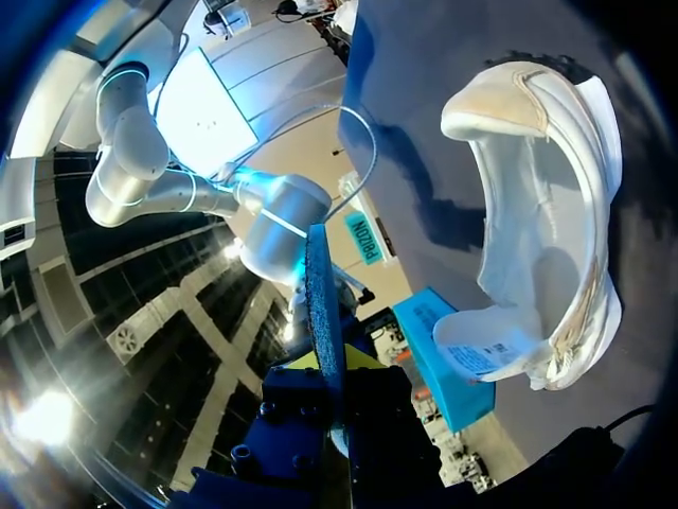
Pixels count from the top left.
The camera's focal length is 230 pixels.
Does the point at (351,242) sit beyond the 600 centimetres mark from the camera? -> no
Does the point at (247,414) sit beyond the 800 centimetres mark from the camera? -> no
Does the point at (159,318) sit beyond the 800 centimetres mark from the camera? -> no
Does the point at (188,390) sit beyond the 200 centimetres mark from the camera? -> yes
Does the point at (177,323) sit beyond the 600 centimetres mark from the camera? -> no
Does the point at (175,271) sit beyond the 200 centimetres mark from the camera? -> yes
